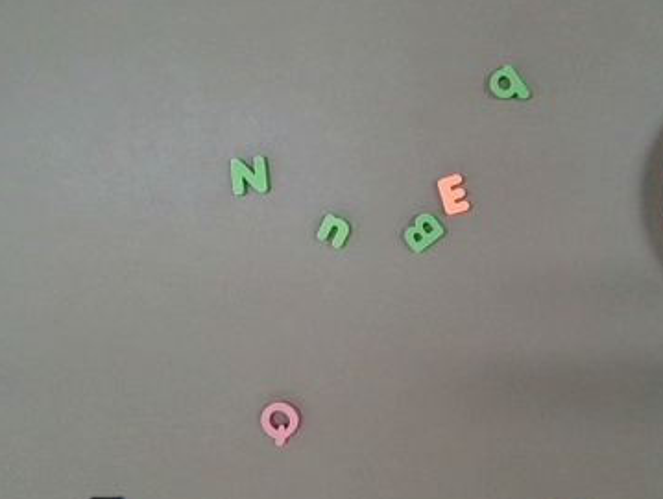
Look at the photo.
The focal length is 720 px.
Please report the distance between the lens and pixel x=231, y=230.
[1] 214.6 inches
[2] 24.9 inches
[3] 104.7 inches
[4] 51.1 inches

2

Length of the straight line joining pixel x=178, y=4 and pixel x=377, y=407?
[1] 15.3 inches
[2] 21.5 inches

1

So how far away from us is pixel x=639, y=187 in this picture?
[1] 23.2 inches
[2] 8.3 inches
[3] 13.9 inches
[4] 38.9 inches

1

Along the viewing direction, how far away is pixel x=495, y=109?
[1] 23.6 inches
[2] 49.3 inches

1

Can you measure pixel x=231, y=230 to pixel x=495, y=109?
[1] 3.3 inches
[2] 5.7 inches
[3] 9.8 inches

3

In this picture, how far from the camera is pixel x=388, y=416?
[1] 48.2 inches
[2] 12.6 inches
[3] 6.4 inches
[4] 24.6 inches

4

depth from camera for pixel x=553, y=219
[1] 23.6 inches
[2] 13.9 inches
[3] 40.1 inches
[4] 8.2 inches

1

